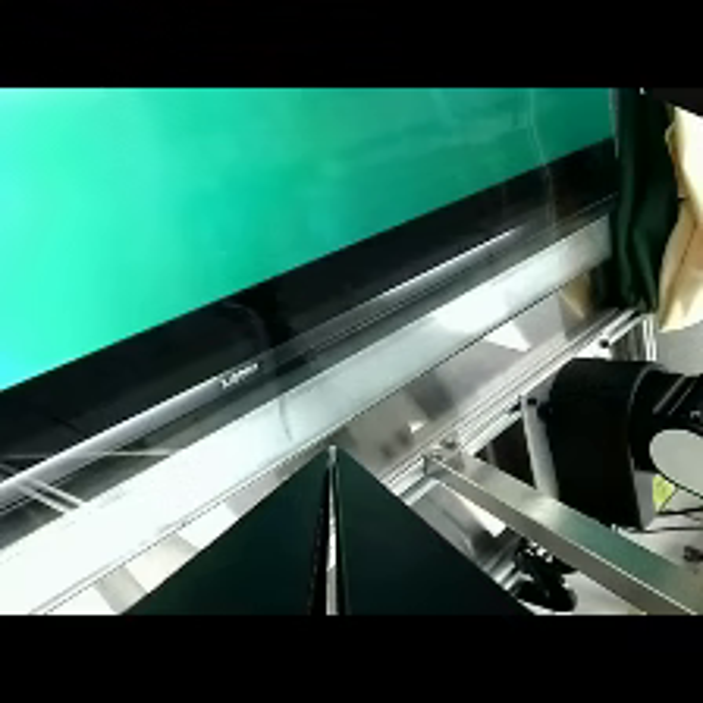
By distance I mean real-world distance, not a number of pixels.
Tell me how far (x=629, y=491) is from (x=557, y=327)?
0.159 m

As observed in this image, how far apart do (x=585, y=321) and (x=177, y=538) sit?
1.525ft

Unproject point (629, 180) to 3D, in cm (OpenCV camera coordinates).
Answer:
(28.9, -17.7, 72.5)

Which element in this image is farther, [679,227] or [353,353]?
[679,227]

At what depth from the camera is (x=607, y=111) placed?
715 millimetres

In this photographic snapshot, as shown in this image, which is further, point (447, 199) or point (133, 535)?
point (447, 199)

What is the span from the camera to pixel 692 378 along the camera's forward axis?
1.976 ft

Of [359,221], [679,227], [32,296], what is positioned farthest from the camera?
[679,227]

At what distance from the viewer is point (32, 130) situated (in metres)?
0.366

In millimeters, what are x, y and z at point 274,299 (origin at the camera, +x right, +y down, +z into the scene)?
(-34, -41, 484)

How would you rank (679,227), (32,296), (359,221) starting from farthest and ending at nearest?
(679,227) > (359,221) > (32,296)

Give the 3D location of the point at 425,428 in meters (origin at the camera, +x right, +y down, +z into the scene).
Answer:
(0.074, 0.049, 0.572)

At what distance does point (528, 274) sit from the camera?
25.78 inches

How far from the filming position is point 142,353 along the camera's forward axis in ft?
1.393

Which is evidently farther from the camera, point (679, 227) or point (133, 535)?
point (679, 227)

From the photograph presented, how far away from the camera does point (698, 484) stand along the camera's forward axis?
574 millimetres

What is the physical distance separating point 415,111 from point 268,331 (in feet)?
0.658

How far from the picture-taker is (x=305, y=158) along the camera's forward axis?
481mm

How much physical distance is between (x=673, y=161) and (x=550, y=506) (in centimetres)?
41.5

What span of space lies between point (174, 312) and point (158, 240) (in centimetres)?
4.2

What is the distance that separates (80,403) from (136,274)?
76 mm

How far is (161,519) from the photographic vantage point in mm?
424

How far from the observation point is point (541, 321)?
0.671 meters
